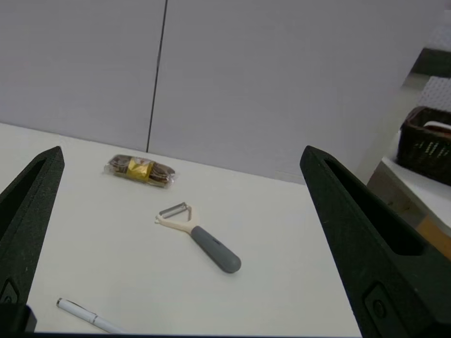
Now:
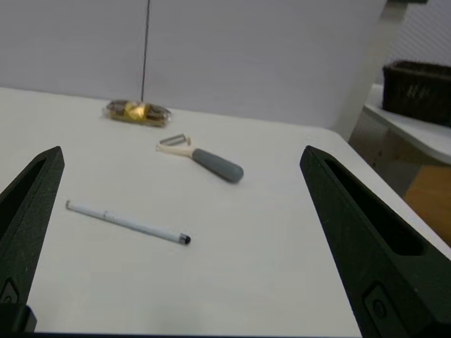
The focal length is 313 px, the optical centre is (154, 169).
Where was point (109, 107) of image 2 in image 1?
[112, 163]
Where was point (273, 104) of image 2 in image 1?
[281, 163]
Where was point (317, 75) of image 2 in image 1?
[329, 140]
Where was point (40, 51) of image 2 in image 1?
[46, 94]
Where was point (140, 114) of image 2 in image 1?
[143, 173]
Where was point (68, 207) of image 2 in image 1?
[58, 305]
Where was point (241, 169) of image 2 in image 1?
[239, 261]
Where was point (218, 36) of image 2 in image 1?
[228, 95]
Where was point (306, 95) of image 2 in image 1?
hidden
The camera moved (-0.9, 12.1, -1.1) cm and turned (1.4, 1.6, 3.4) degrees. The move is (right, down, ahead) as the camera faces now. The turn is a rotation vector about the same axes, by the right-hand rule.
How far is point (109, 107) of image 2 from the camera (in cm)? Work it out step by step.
In image 1: (112, 163)
Lens distortion: small
Corrected for the turn = (112, 163) rotated by (-1.4, -1.6, -3.4) degrees = (103, 173)
Parallax in y = 173 - 107 = 66 px
Pixels from centre = 173 - 169 = 4 px
Depth = (focal length × move down - pixels from centre × move ahead) / parallax = (313 × 12.1 - 4 × (-1.1)) / 66 = (3787.3 - (-4.4)) / 66 = 3791.7 / 66 = 57.4 cm
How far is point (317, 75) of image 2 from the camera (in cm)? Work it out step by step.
In image 1: (329, 140)
Lens distortion: small
Corrected for the turn = (329, 140) rotated by (-1.4, -1.6, -3.4) degrees = (316, 138)
Parallax in y = 138 - 75 = 63 px
Pixels from centre = 138 - 169 = -31 px
Depth = (focal length × move down - pixels from centre × move ahead) / parallax = (313 × 12.1 - (-31) × (-1.1)) / 63 = (3787.3 - 34.1) / 63 = 3753.2 / 63 = 59.6 cm
